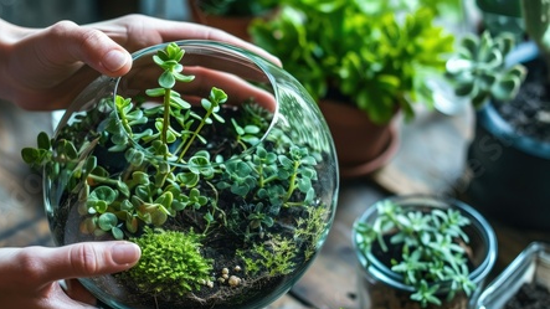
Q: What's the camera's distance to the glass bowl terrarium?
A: 80.2 centimeters
